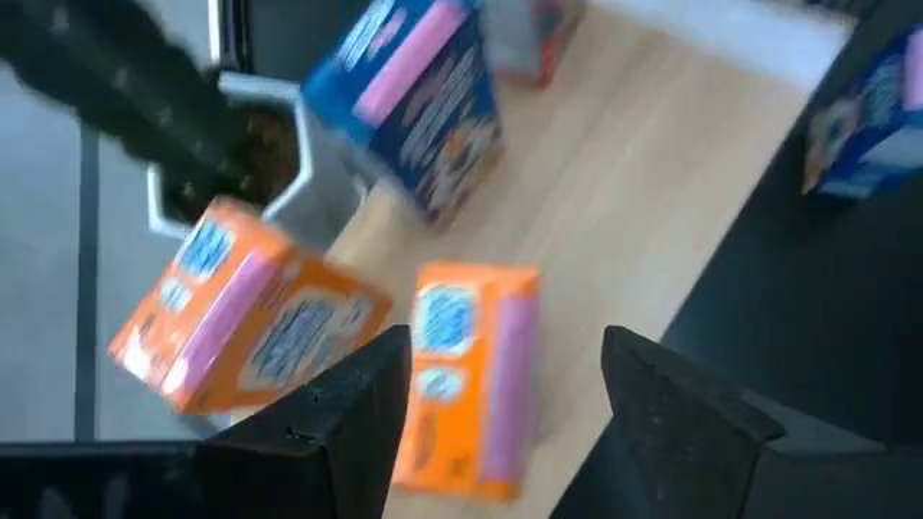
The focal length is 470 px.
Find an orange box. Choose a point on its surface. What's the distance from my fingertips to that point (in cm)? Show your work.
Where the fingertips would meet: pixel (509, 345), depth ≈ 11.0 cm
Orange box: pixel (254, 315), depth ≈ 17.2 cm
Ahead = object depth - fingertip depth = 17.2 - 11.0 = 6.2 cm
Right of the fingertips ≈ -8.8 cm
Down from the fingertips ≈ 0.0 cm
Distance = √(ahead² + right² + down²) = √(6.2² + (-8.8)² + 0.0²) = 10.8 cm
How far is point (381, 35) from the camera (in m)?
0.178
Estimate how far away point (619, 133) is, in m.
0.283
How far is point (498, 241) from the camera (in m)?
0.280
